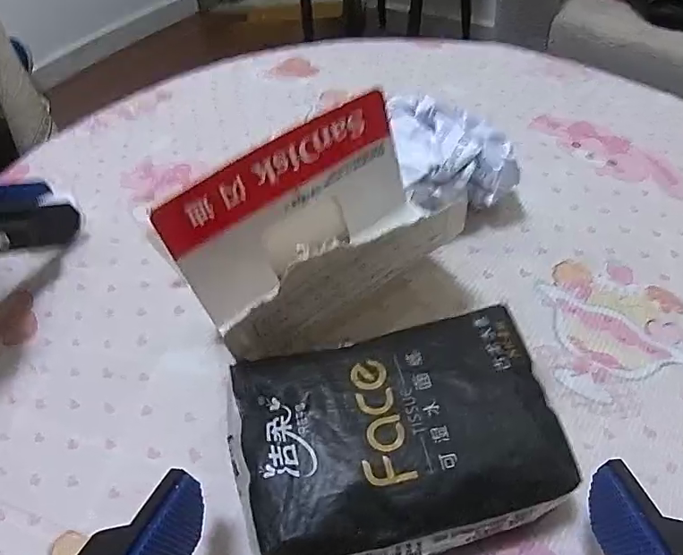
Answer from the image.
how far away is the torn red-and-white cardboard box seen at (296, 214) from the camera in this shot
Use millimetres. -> The torn red-and-white cardboard box seen at (296, 214) sits about 164 millimetres away.
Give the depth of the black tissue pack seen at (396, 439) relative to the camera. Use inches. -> Depth: 4.4 inches.
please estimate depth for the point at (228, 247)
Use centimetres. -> Depth: 15.7 centimetres.
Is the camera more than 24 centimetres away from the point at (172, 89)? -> yes
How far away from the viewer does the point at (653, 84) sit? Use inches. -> Looks like 31.8 inches.
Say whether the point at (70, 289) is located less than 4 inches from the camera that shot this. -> no
